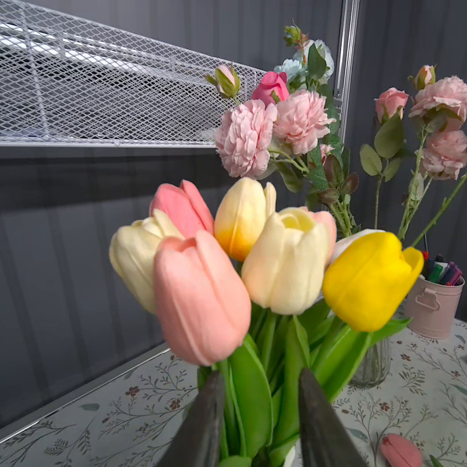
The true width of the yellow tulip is 34 mm.
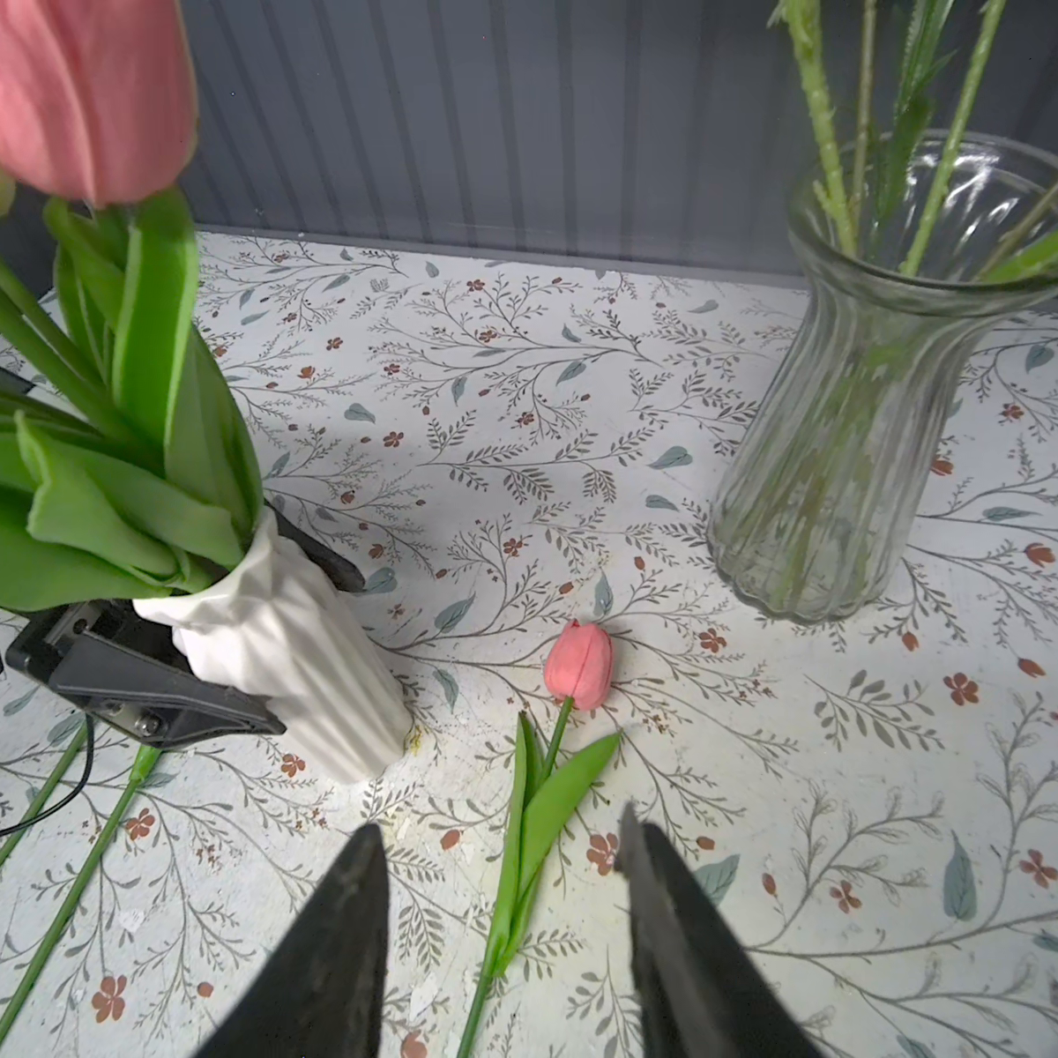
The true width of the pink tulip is 35 mm.
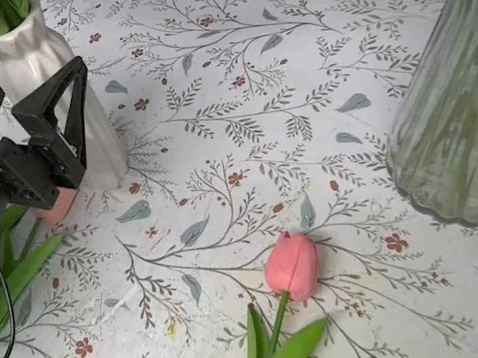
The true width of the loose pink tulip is 36 mm.
